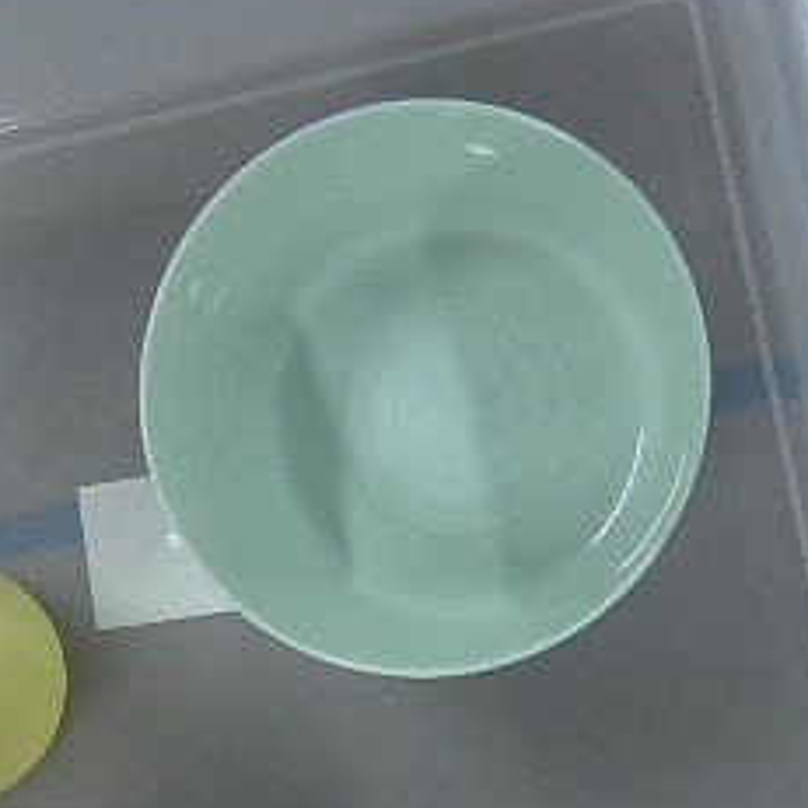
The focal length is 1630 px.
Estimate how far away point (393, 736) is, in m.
0.38
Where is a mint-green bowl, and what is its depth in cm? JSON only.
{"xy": [424, 355], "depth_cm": 38.2}
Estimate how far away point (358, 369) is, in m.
0.38
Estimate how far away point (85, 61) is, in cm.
37.5
